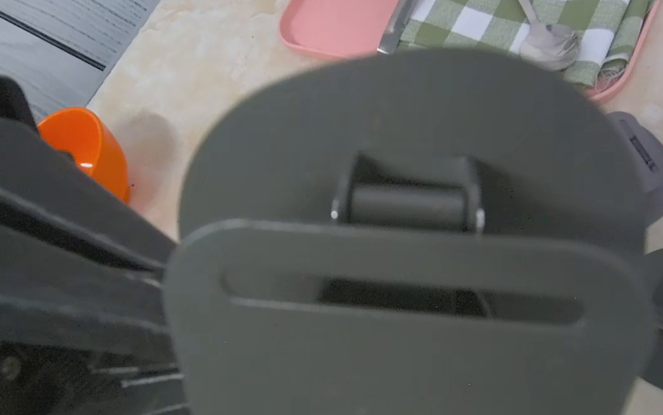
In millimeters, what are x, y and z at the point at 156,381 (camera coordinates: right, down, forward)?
(-39, 37, 97)

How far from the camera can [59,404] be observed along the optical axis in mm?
98

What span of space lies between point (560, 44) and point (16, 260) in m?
0.325

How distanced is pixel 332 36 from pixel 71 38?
341 millimetres

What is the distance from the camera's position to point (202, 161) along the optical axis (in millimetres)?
64

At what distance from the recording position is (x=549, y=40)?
0.999 feet

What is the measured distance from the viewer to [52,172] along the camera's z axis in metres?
0.087

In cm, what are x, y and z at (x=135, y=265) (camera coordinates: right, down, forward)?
(-3.5, 1.1, 8.2)

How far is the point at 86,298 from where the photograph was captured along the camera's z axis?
7.5 centimetres

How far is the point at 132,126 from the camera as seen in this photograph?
0.481 meters

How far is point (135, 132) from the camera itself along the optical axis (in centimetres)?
47.5

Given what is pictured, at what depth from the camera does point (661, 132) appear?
0.262 metres

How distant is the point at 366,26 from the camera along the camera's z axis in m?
0.407

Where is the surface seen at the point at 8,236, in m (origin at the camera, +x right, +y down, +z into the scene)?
(-0.050, 0.005, 0.074)

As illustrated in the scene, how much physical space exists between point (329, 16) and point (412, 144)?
405 mm

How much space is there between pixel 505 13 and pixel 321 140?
0.334 meters
